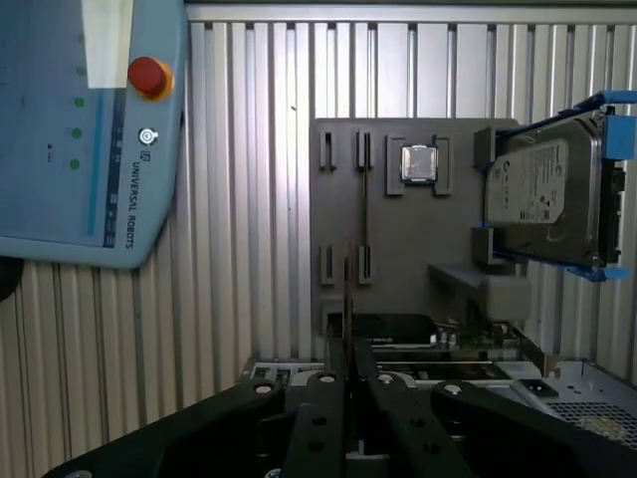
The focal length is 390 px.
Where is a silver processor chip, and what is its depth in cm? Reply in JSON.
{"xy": [419, 162], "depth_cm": 37.3}
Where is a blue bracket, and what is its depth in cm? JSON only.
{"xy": [619, 137], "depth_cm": 23.7}
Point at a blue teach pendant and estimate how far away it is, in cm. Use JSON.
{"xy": [89, 129], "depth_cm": 35.1}
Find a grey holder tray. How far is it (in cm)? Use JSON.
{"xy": [398, 250], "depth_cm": 39.1}
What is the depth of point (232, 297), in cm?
39.7
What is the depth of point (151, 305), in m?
0.395
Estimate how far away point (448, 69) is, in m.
0.384
